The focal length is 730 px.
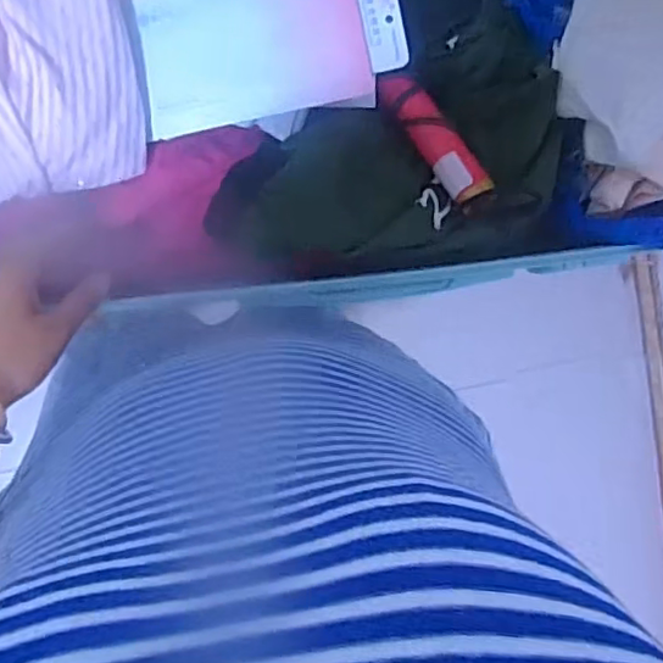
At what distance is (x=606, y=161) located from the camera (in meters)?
0.53

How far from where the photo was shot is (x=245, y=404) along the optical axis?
54.7cm

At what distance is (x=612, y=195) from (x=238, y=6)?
0.31 m

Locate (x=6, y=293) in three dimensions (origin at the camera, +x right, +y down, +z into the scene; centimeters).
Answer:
(-19.1, -2.5, 43.4)

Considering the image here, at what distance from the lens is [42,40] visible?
46.0 centimetres

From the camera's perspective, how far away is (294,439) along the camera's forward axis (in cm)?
54.8

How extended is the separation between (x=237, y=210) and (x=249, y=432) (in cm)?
16.4

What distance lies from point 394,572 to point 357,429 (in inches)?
12.99

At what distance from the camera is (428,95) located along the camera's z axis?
534 mm

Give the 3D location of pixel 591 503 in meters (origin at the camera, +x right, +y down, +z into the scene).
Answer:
(0.548, 0.354, 1.558)

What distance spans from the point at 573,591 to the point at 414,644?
5.9 centimetres

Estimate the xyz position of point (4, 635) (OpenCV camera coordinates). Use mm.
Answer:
(-92, 84, 216)

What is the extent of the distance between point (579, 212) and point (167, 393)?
0.35 m

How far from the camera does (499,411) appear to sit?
5.421 feet

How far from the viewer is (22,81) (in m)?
0.46

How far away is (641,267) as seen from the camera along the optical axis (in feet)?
4.68

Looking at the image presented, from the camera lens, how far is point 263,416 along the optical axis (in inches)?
21.58
